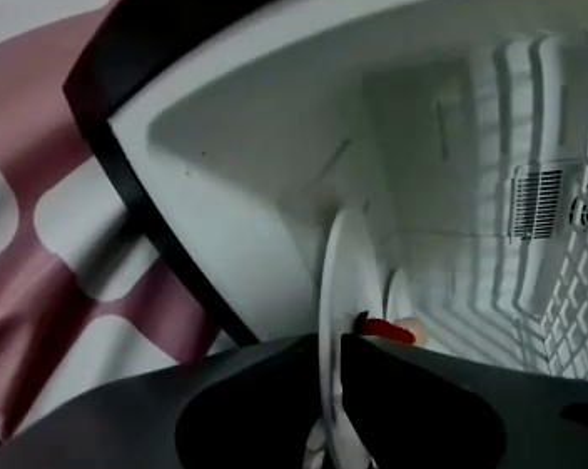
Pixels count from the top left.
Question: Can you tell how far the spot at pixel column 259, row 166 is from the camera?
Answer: 9.9 cm.

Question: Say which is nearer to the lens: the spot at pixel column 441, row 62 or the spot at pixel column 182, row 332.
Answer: The spot at pixel column 182, row 332.

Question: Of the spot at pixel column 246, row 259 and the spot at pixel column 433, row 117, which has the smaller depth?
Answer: The spot at pixel column 246, row 259.

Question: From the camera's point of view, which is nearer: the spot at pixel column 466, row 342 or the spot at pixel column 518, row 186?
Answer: The spot at pixel column 518, row 186.

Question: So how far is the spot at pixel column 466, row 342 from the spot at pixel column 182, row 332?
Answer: 33.9 cm.

